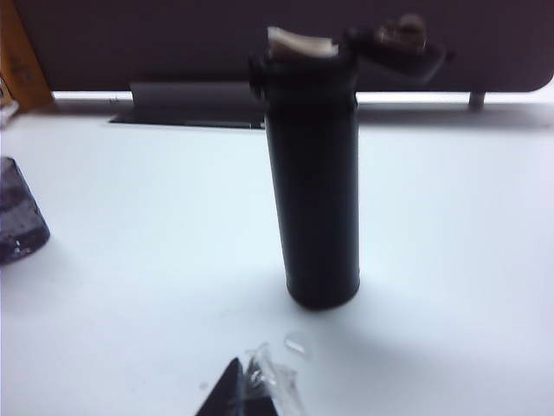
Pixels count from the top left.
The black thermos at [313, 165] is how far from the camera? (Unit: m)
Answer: 0.260 m
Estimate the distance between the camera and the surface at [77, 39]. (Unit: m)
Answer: 0.860 m
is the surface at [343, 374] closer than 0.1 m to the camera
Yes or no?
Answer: No
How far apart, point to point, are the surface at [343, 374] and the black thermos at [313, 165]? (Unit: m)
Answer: 0.147 m
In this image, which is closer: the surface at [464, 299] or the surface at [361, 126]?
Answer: The surface at [464, 299]
